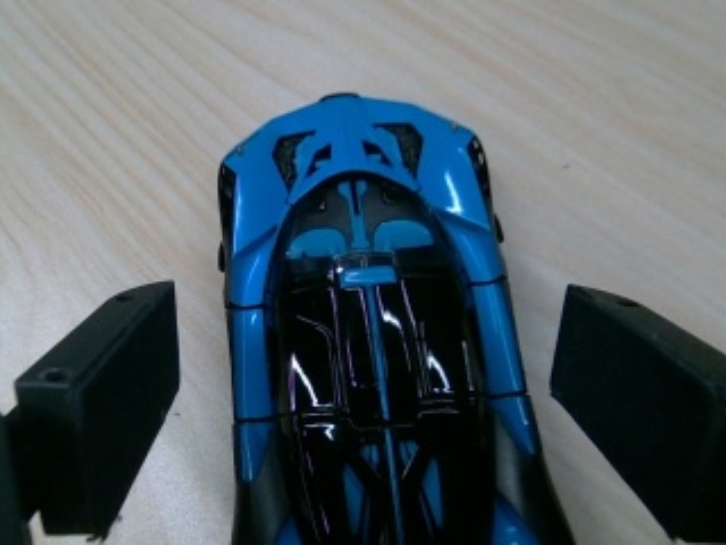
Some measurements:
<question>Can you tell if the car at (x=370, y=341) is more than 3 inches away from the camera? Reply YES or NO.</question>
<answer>YES</answer>
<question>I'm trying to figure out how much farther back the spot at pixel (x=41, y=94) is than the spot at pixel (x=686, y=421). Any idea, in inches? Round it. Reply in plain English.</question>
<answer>Around 4 inches deeper.</answer>
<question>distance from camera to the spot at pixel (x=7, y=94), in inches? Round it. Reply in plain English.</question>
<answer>About 6 inches from the camera.</answer>
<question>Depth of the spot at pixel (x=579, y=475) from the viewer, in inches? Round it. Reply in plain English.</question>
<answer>That's 5 inches.</answer>
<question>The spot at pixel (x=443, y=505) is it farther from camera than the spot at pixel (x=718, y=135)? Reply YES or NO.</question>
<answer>NO</answer>
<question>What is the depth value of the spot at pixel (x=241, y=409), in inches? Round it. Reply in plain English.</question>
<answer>Somewhere near 4 inches.</answer>
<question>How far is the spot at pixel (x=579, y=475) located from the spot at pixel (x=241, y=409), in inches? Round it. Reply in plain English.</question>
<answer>Somewhere around 3 inches.</answer>
